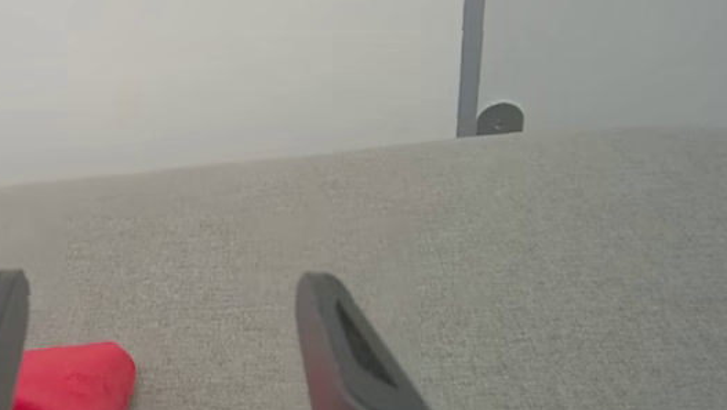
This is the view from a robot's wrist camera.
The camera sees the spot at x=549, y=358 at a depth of 300 millimetres.
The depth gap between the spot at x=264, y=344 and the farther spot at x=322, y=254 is 57 millimetres.
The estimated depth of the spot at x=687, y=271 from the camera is 351 millimetres.
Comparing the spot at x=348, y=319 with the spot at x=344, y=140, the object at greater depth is the spot at x=344, y=140.
